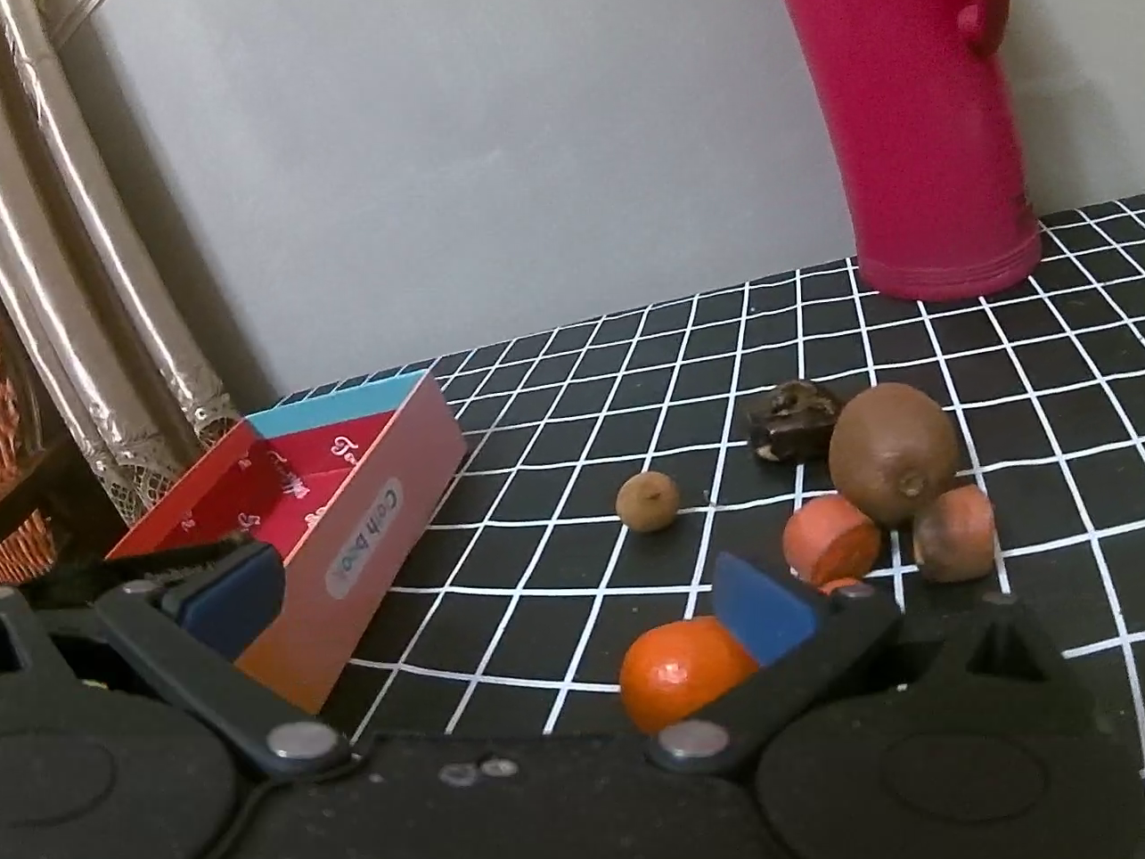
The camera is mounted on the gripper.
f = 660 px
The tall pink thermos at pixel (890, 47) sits 0.274 metres from the camera.
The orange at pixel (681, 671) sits 0.167 metres from the camera.
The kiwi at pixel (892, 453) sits 0.198 metres from the camera.
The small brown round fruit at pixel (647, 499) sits 0.270 metres from the camera.
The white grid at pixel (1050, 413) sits 0.214 metres from the camera.
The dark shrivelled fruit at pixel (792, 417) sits 0.265 metres from the camera.
